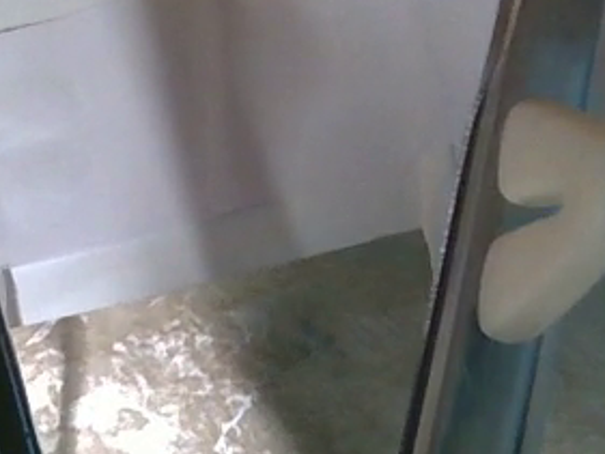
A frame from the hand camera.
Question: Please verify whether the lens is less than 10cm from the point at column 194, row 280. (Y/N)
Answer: N

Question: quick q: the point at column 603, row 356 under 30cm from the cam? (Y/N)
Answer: Y

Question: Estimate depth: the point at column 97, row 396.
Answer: 14.5cm

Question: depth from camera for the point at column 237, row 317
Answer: 14.2cm

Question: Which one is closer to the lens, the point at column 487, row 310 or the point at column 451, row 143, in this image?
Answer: the point at column 487, row 310

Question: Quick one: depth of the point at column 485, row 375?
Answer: 7.4cm

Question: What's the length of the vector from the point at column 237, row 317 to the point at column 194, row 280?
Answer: 1.0cm

